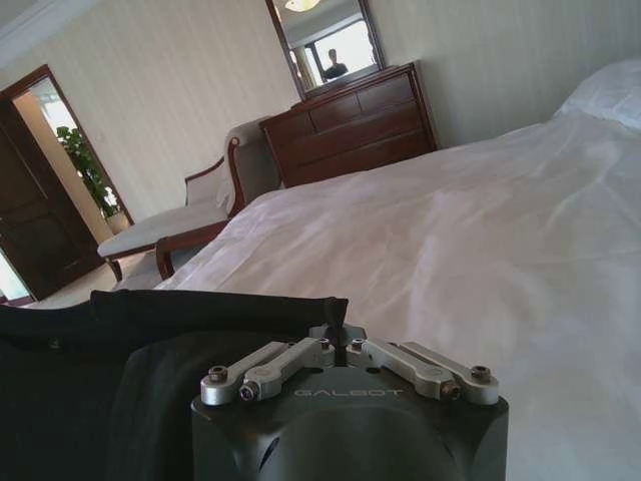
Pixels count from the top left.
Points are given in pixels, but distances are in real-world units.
1. How far is pixel (452, 199) from pixel (516, 42)?
Looks like 99.3 inches.
2. Need depth of pixel (570, 430) from the camera.
About 10.9 inches from the camera.
3. Is pixel (561, 243) or pixel (452, 199) the nearer one?
Pixel (561, 243) is closer.
4. which is nearer, pixel (243, 142) or pixel (578, 280)
Going with pixel (578, 280).
5. Quick check: how far is pixel (243, 142) from pixel (570, 430)?
About 106.3 inches apart.
6. What depth would a depth sensor at the camera report for pixel (377, 54)?
Around 111.9 inches.
7. What's the depth of pixel (516, 42) in this frame?
Roughly 102.9 inches.
